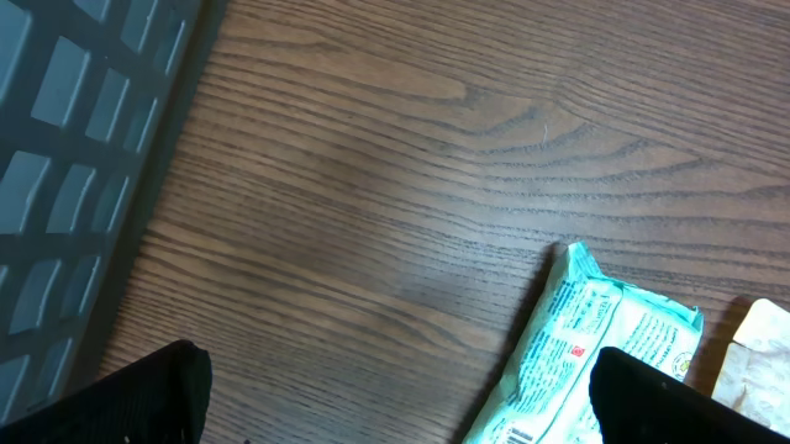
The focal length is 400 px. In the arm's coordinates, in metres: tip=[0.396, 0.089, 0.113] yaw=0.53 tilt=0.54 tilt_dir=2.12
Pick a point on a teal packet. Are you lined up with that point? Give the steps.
Teal packet: pixel (596, 313)
Spot straight below the gripper: (397, 304)
Gap right in the picture ≈ 0.091 m
Gap up in the picture ≈ 0.000 m
Picture right, in the arm's axes = (cos(yaw), sin(yaw)) = (cos(0.53), sin(0.53)) = (0.863, 0.506)
Picture up, in the arm's axes = (-sin(yaw), cos(yaw)) = (-0.506, 0.863)
Move = gap right * picture right + gap up * picture up = 0.091 * (0.863, 0.506) + 0.000 * (-0.506, 0.863) = (0.079, 0.046) m
New position = tip + move = (0.396, 0.089) + (0.079, 0.046) = (0.475, 0.135) m
Distance to move = sqrt(0.079^2 + 0.046^2) = 0.091 m
Lined up (within 0.02 m)? 0.091 >= 0.02, so no
